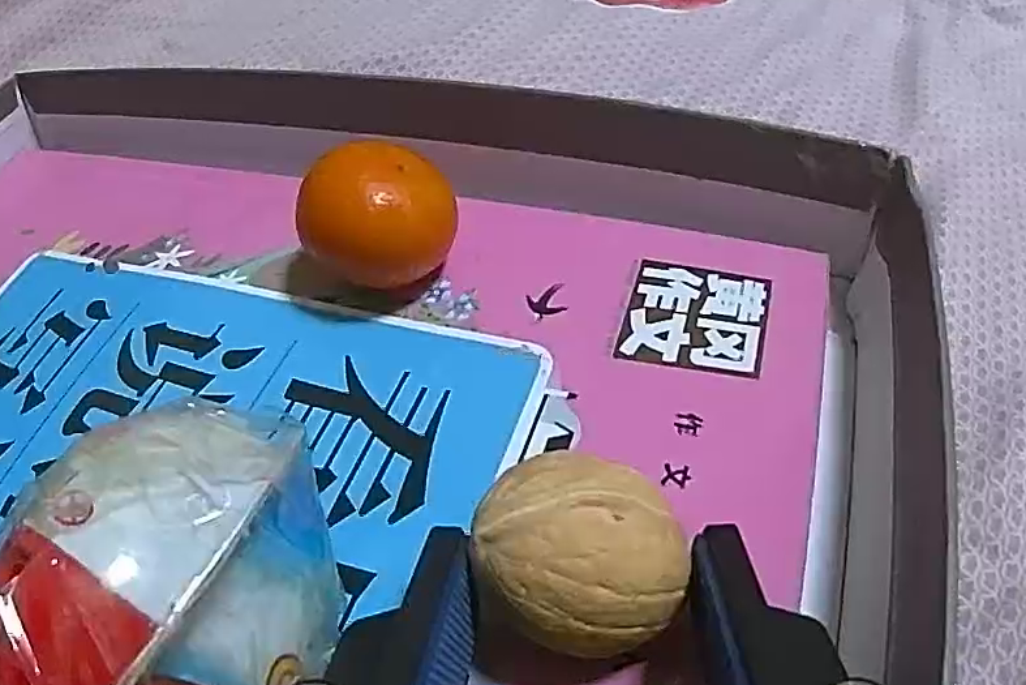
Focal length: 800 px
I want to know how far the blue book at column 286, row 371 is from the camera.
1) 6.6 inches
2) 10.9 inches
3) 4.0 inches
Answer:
1
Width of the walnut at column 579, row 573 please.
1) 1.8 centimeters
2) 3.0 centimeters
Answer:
2
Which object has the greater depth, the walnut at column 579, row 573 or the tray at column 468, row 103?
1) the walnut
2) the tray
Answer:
2
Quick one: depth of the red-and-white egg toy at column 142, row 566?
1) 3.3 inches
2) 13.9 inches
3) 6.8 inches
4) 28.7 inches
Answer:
1
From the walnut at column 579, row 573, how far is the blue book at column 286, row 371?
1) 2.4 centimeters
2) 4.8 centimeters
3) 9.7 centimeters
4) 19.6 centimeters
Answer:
3
